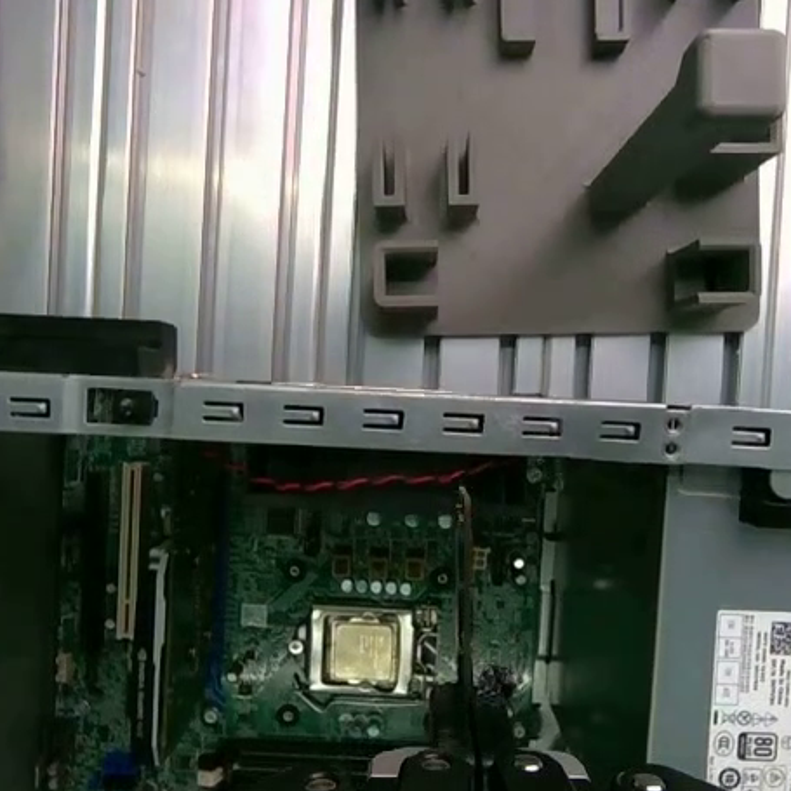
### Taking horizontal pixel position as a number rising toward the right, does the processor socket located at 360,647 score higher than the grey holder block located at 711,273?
No.

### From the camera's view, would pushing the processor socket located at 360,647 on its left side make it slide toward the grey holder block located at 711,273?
Yes.

